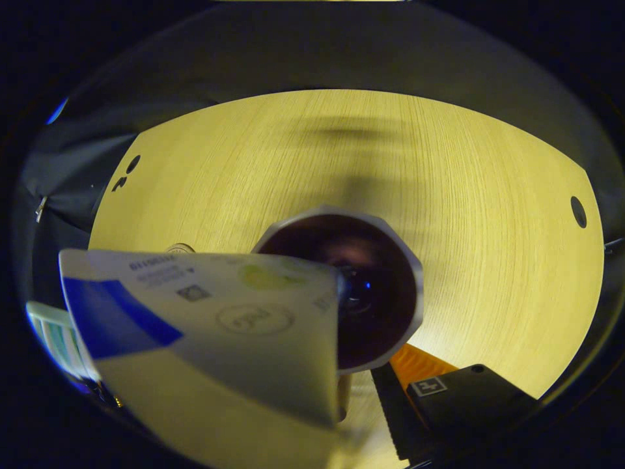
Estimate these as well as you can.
Estimate depth: the spot at (215, 195). I need it in m. Answer in a sentence.
I'd estimate 0.224 m.
Report the depth value at the spot at (307, 105). I need it in m. Answer in a sentence.
It's 0.232 m away.
Which lies at a shorter distance from the camera: the spot at (183, 236) or the spot at (209, 129)? Tell me briefly.
The spot at (183, 236), it seems.
